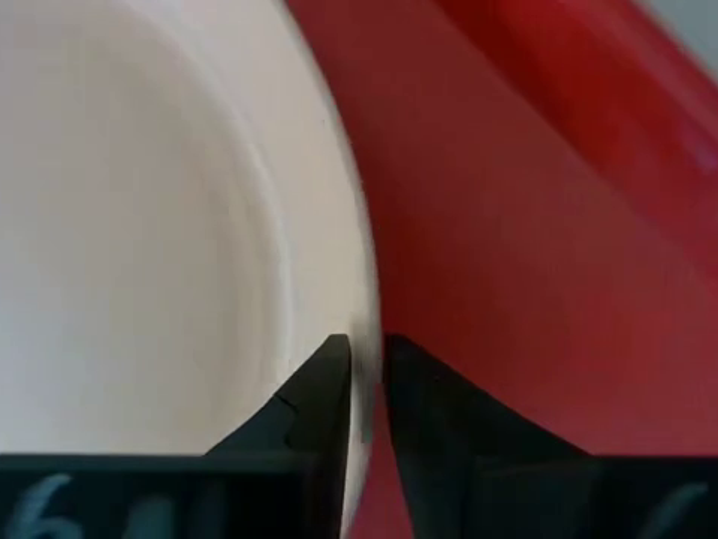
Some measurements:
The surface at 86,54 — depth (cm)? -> around 13.1 centimeters
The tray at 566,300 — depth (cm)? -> around 13.4 centimeters
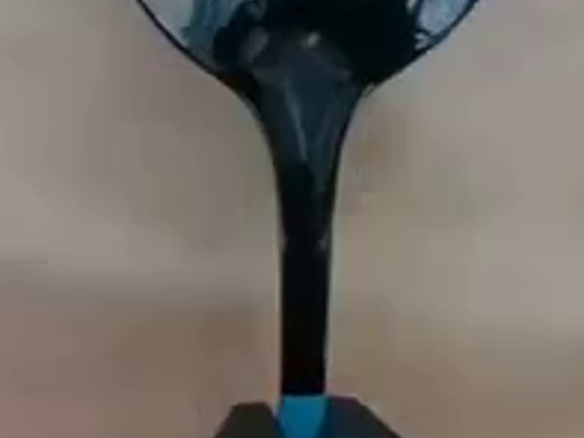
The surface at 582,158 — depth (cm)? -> around 12.1 centimeters
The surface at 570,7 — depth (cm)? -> around 11.5 centimeters
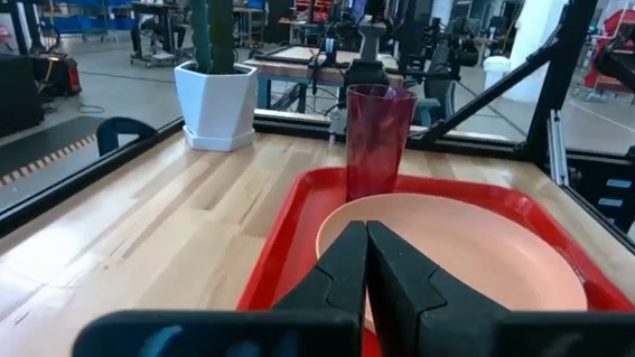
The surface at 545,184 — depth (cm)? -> around 63.4 centimeters
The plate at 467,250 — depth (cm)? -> around 41.3 centimeters
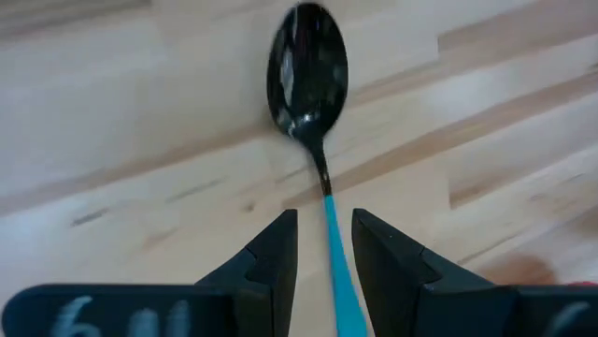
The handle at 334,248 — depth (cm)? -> around 18.1 centimeters
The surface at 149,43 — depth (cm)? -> around 12.8 centimeters
